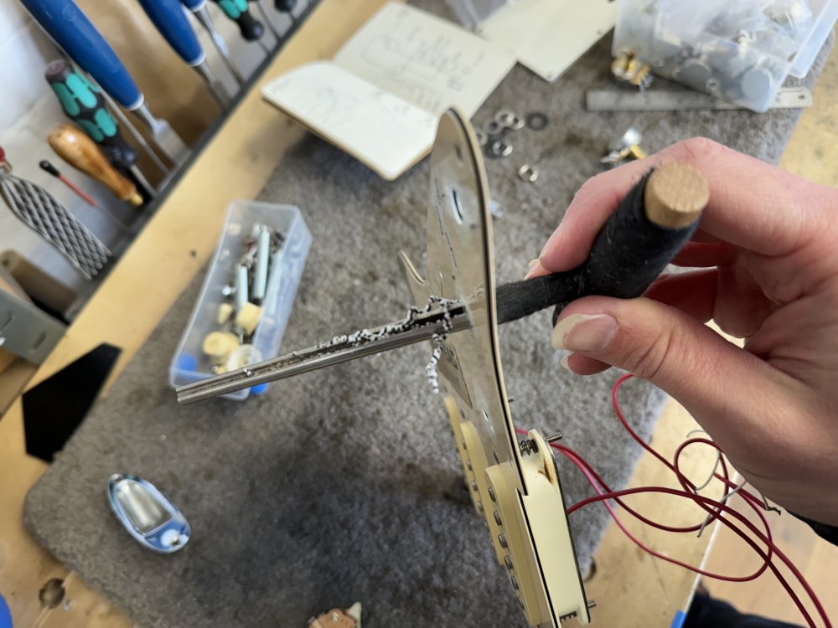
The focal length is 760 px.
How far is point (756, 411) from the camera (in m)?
0.34
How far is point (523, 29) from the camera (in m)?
0.66
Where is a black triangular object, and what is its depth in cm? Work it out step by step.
Location: (64, 401)
Edges: (26, 450), (109, 344)
Apparent span = √((109 - 26)² + (450 - 344)²) = 135 px
Physical span ≈ 9.7 cm
Depth = focal length · physical span / apparent span = 760 · 9.7 / 135 = 54.6 cm
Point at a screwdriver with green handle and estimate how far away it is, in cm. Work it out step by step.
Location: (94, 117)
Edges: (50, 64), (152, 194)
Apparent span = √((152 - 50)² + (194 - 64)²) = 165 px
Physical span ≈ 11.5 cm
Depth = focal length · physical span / apparent span = 760 · 11.5 / 165 = 53.0 cm
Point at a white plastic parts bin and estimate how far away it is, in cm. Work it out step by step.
Location: (224, 276)
Edges: (197, 380), (287, 206)
Apparent span = √((287 - 197)² + (380 - 206)²) = 196 px
Physical span ≈ 14.8 cm
Depth = focal length · physical span / apparent span = 760 · 14.8 / 196 = 57.4 cm
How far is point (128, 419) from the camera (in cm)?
54.1
